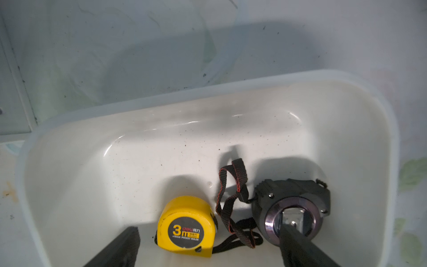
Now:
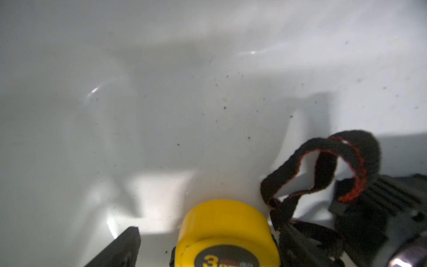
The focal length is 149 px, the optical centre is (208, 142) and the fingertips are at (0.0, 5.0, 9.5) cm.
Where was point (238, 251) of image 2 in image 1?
[191, 221]
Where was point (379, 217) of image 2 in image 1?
[258, 198]
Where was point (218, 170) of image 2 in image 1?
[184, 179]
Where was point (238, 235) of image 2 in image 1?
[190, 210]
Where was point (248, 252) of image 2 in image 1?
[196, 221]
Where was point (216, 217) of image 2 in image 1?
[181, 204]
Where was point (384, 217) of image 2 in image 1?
[259, 198]
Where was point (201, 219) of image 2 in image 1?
[172, 204]
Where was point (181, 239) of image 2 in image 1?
[161, 218]
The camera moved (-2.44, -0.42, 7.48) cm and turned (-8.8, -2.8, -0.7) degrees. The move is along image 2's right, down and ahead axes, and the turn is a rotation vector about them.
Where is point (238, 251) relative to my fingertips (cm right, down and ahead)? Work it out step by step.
In image 1: (191, 221)
Lens distortion: small
Corrected for the turn = (191, 221) rotated by (8.8, 2.8, 0.7) degrees = (198, 193)
Shift in y = 193 - 251 = -58 px
Pixels from centre = 193 - 142 = 51 px
Depth = (focal length * move down - pixels from centre * move ahead) / shift = (149 * (-0.42) - 51 * 7.48) / (-58) = (-62.58 - 381.48) / (-58) = -444.06 / (-58) = 7.7 cm
Right of the camera ≈ 1.6 cm
Down from the camera ≈ 5.2 cm
Offset = (right, down, depth) - fingertips = (1.6, 5.2, 7.7) - (0.0, 5.0, 9.5) = (1.6, 0.2, -1.8) cm
Would closing now pinch that exact spot? yes
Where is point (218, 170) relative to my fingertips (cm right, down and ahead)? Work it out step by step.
In image 1: (184, 179)
Lens distortion: small
Corrected for the turn = (184, 179) rotated by (8.8, 2.8, 0.7) degrees = (192, 155)
Shift in x = 192 - 218 = -26 px
Pixels from centre = 192 - 208 = -16 px
Depth = (focal length * move right - pixels from centre * move ahead) / shift = (149 * (-2.44) - (-16) * 7.48) / (-26) = (-363.56 - (-119.68)) / (-26) = -243.88 / (-26) = 9.4 cm
Right of the camera ≈ 0.6 cm
Down from the camera ≈ 1.6 cm
Offset = (right, down, depth) - fingertips = (0.6, 1.6, 9.4) - (0.0, 5.0, 9.5) = (0.6, -3.4, -0.1) cm
Would closing now pinch that exact spot? no
